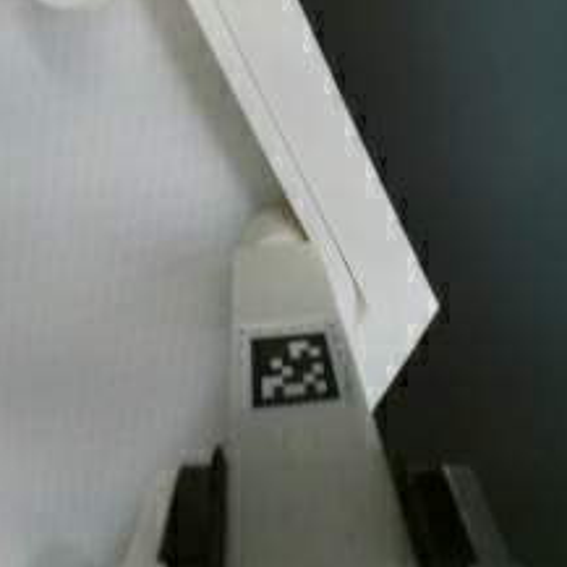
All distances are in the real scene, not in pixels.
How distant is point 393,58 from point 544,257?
94mm

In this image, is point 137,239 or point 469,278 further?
point 469,278

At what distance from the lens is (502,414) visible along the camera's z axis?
21.0 centimetres

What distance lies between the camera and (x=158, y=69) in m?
0.161

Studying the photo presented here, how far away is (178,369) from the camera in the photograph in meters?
0.185

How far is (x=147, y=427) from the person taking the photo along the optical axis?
0.188 metres

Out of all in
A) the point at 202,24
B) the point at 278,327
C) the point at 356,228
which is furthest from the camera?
the point at 356,228

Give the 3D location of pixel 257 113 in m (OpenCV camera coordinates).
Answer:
(-0.009, -0.033, 0.142)

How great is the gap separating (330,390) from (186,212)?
10.4 cm

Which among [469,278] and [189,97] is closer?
[189,97]

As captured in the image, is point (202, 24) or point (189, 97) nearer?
point (202, 24)

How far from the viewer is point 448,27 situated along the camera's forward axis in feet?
0.568

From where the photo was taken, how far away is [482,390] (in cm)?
20.6

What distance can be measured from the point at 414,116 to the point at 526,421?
0.111 m

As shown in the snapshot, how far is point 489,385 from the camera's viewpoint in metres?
0.206

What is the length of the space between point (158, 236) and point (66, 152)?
0.039 m

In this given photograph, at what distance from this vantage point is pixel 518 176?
18.9 centimetres

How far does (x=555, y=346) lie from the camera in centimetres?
20.6

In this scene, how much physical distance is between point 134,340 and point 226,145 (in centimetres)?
6.3

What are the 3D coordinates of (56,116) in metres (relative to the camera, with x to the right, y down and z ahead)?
(-0.088, -0.037, 0.161)

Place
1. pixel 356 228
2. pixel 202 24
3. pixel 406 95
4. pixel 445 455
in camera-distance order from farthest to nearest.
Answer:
pixel 445 455 → pixel 406 95 → pixel 356 228 → pixel 202 24

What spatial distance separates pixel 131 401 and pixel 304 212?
0.094 meters

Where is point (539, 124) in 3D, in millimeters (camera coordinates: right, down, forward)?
(115, -40, 185)
